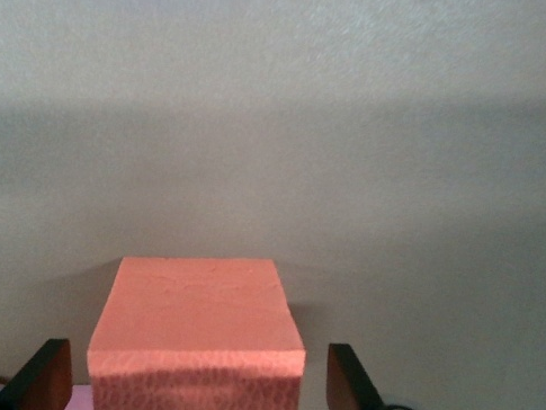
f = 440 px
Tell me the gap between the fingertips and the orange-pink block. Use millimetres. 56
